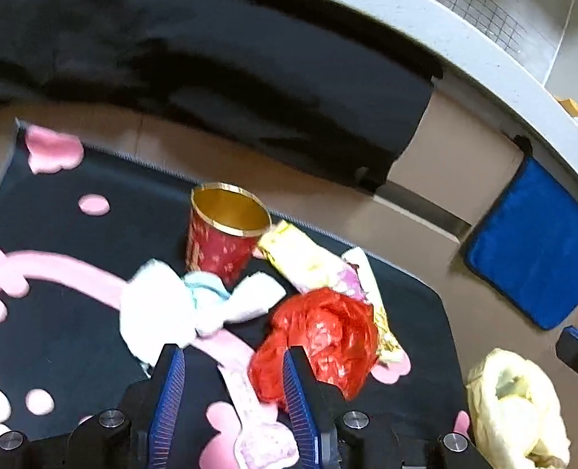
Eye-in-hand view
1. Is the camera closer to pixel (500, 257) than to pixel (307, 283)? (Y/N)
N
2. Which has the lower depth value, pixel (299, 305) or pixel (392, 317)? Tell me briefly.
Pixel (299, 305), it seems.
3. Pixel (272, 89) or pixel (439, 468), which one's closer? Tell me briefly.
Going with pixel (439, 468).
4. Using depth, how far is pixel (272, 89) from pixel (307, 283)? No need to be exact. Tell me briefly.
About 8 inches.
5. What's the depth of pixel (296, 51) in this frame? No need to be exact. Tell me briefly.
About 12 inches.
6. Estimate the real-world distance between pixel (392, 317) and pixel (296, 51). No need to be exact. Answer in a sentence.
I'd say 12 inches.
